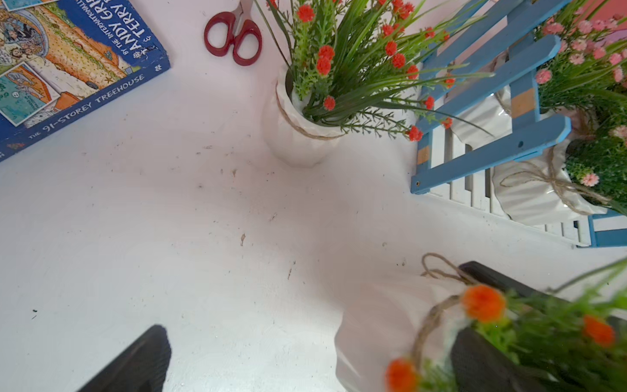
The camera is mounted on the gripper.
Measured from the camera, the closer of the surface at 452,189 and the surface at 302,232 is the surface at 302,232.
Measured from the camera, the closer of the surface at 569,55 and the surface at 422,166 is the surface at 569,55.
Measured from the camera, the closer of the surface at 208,184 and the surface at 331,116 is the surface at 331,116.
The distance from the camera to the surface at 175,211 is 26.8 cm.
